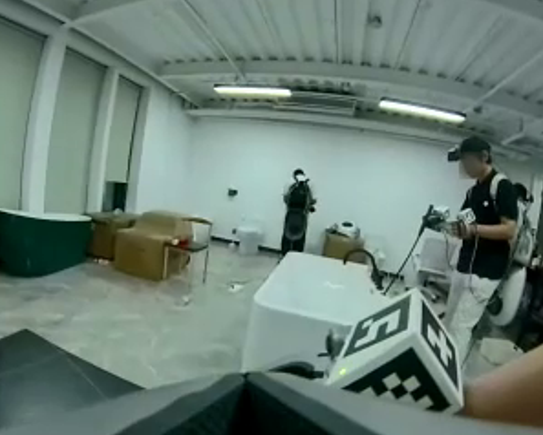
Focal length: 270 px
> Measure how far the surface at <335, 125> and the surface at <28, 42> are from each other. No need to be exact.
About 13 ft.
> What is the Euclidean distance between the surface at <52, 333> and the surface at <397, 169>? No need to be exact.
About 15 ft.
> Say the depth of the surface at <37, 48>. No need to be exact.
About 7 ft.
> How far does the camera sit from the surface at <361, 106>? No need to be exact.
About 13 ft.
